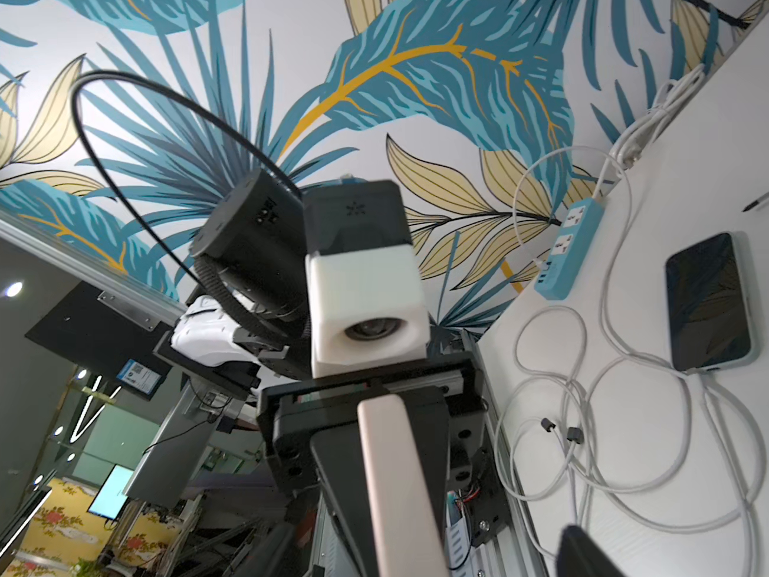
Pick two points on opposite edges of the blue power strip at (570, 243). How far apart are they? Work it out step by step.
Real size ~ 16.6 cm
Edge pixels: (546, 298), (591, 199)
Apparent size = sqrt((591 - 546)**2 + (298 - 199)**2) = 109 px
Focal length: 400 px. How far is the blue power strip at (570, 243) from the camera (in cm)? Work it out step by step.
Distance from the camera = focal length * real size / apparent size = 400 * 16.6 / 109 = 60.9 cm
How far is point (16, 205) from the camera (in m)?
0.664
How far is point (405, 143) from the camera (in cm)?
66.1
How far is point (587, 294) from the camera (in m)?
0.583
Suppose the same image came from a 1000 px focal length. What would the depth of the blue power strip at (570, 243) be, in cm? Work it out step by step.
Distance from the camera = focal length * real size / apparent size = 1000 * 16.6 / 109 = 152.3 cm
